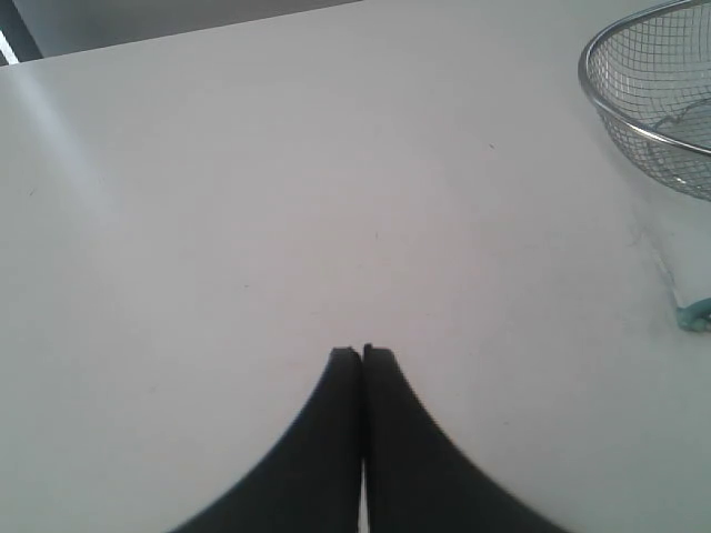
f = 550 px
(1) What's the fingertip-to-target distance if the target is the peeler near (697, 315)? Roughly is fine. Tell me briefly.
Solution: Distance from the fingertips to the peeler near (697, 315): 22 cm.
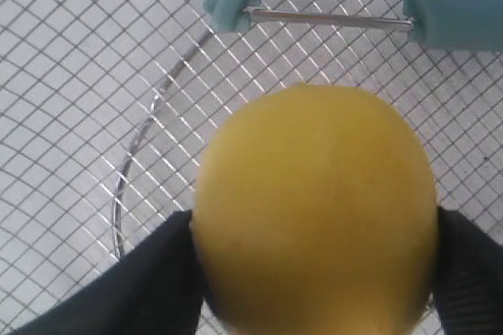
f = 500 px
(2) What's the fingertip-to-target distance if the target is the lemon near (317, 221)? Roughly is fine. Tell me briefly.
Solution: Distance from the fingertips to the lemon near (317, 221): 3 cm.
